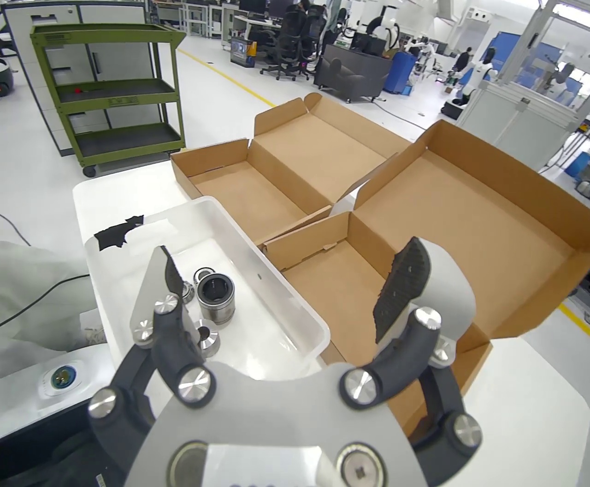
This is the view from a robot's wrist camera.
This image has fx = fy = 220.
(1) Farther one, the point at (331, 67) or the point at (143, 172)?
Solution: the point at (331, 67)
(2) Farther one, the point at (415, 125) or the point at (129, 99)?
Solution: the point at (415, 125)
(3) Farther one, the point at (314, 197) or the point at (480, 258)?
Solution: the point at (314, 197)
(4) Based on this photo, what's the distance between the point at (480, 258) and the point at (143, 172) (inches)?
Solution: 28.4 inches
